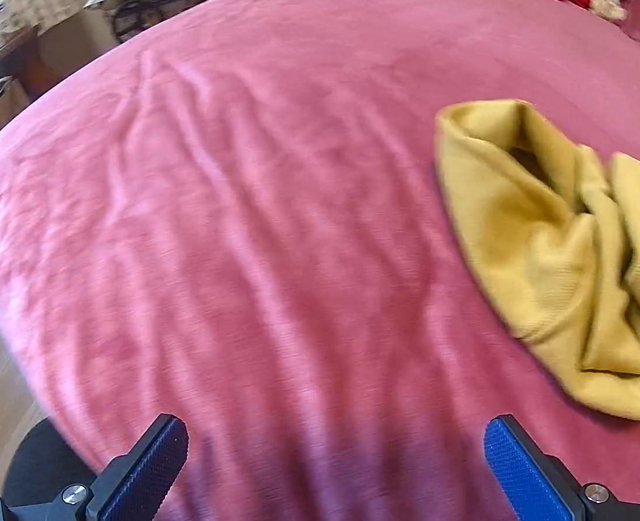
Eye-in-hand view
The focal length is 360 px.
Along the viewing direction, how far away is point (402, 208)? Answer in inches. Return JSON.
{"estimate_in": 7.9}

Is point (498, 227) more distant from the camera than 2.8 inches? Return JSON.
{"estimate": true}

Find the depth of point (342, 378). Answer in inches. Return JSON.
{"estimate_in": 5.7}

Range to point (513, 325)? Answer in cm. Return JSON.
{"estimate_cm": 14.9}

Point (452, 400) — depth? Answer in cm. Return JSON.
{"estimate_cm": 13.9}

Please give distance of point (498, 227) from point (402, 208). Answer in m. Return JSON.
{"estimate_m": 0.055}

